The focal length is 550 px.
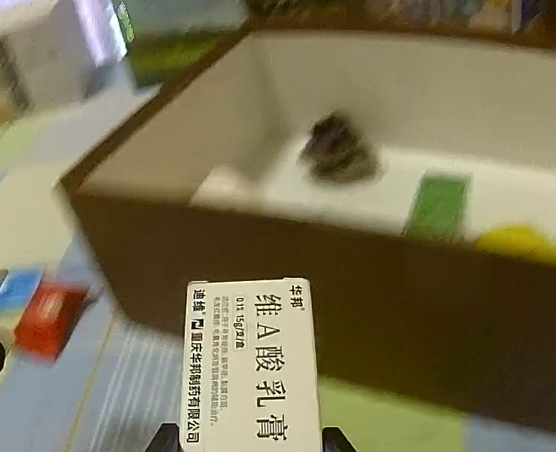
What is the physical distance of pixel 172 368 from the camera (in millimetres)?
335

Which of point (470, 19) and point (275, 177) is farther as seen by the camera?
point (470, 19)

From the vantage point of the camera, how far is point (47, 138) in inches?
24.70

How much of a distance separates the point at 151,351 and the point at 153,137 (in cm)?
14.1

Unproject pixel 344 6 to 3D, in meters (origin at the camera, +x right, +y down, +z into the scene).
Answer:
(0.078, -0.257, 0.621)

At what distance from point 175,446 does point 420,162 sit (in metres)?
0.382

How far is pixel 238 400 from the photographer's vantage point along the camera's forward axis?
13.3cm

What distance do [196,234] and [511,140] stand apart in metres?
0.283

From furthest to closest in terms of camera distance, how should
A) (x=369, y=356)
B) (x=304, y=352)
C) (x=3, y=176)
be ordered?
(x=3, y=176), (x=369, y=356), (x=304, y=352)

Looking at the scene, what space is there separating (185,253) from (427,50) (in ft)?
0.830

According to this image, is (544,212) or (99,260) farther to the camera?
(544,212)

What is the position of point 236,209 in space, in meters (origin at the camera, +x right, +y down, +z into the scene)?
(-0.018, -0.008, 0.249)

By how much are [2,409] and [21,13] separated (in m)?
0.523

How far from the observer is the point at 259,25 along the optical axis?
1.510 ft

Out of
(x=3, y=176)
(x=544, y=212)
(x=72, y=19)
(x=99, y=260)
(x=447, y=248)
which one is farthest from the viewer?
(x=72, y=19)

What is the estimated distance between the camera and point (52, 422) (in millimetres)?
313

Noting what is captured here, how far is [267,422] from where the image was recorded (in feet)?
0.424

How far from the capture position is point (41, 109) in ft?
2.231

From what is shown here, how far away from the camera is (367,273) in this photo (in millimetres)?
240

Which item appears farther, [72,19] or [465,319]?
[72,19]

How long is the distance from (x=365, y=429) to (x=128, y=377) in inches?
5.94

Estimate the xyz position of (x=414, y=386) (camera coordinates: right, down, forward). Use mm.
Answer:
(71, 81, 277)

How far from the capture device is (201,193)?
15.27 inches
